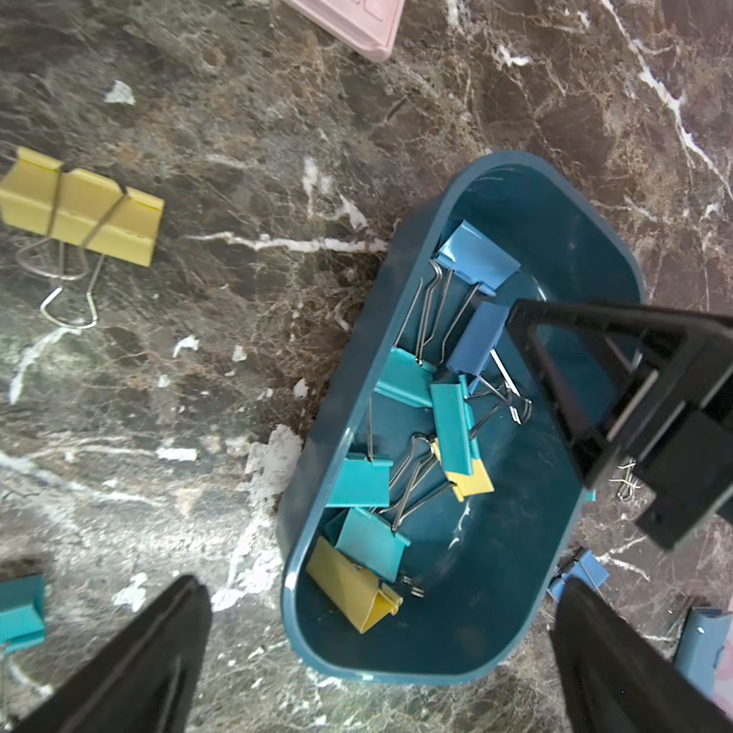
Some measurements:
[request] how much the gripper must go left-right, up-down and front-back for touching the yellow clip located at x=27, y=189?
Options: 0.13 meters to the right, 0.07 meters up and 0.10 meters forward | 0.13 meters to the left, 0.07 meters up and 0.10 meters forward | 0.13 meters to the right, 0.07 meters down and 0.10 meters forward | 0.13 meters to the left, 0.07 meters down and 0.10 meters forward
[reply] 0.13 meters to the left, 0.07 meters up and 0.10 meters forward
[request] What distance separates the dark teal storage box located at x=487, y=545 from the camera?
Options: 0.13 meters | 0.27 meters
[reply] 0.27 meters
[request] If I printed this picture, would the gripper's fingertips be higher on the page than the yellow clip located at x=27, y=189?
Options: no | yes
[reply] no
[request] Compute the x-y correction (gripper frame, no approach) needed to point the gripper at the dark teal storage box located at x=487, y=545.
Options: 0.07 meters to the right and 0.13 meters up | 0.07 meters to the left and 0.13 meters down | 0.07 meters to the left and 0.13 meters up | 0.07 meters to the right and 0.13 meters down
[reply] 0.07 meters to the right and 0.13 meters down
